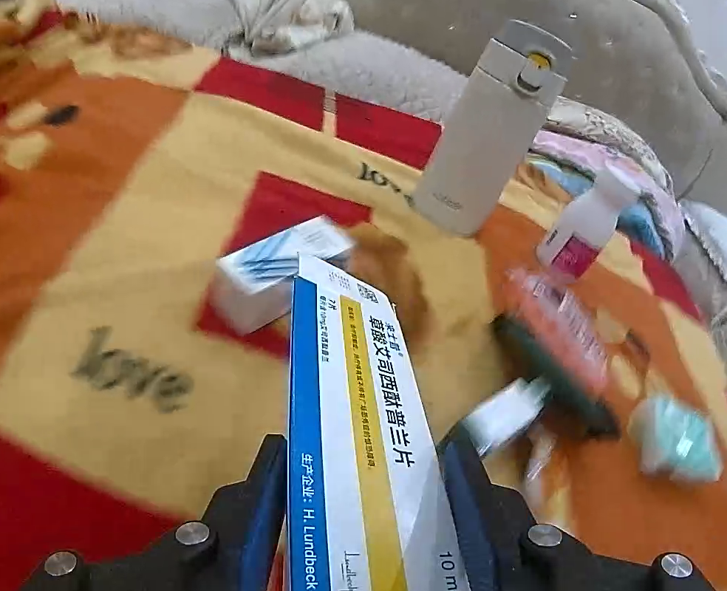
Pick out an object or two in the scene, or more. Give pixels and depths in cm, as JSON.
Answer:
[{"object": "blanket", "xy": [5, 301], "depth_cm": 17.6}, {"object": "small blue-striped box", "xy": [271, 271], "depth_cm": 21.6}, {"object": "pink packet", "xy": [559, 323], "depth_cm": 24.7}, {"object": "pink label", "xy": [573, 256], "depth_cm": 36.7}, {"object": "white flask", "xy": [493, 131], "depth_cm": 30.3}]

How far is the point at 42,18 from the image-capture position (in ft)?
1.16

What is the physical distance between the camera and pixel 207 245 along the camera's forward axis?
25.2cm

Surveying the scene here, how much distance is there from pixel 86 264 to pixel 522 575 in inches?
9.35

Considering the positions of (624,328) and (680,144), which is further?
(680,144)

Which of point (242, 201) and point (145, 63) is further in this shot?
point (145, 63)

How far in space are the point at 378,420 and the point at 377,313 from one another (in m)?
0.05

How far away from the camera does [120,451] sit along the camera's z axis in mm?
157

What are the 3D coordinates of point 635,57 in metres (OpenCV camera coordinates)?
(0.903, -0.828, 1.184)

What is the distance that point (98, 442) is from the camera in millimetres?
156

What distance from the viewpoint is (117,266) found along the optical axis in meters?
0.22

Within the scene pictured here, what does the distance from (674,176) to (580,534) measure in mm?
1714

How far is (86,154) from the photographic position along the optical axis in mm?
262

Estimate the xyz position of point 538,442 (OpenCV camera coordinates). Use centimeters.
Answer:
(9.3, 7.6, 21.8)

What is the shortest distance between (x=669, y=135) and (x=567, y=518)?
164.8 cm

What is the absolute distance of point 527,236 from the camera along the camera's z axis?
1.322 feet

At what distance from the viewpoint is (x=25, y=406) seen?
0.15m
